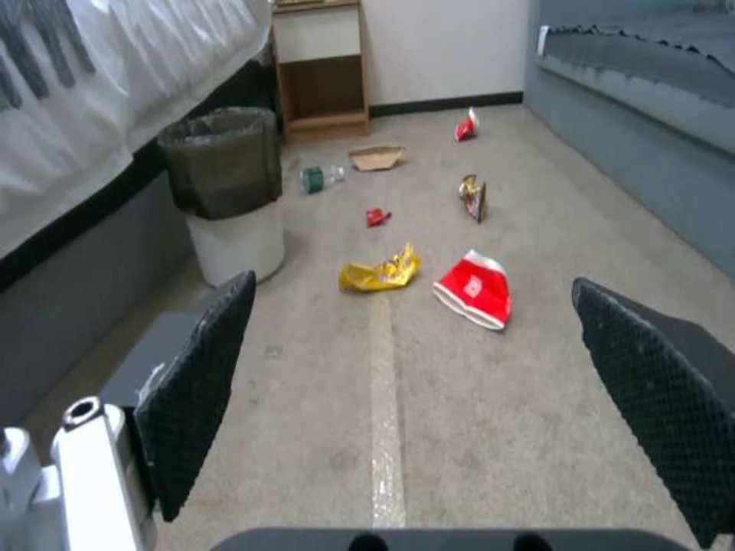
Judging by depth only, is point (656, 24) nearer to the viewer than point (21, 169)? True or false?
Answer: False.
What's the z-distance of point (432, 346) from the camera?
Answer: 645mm.
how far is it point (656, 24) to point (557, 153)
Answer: 375mm.
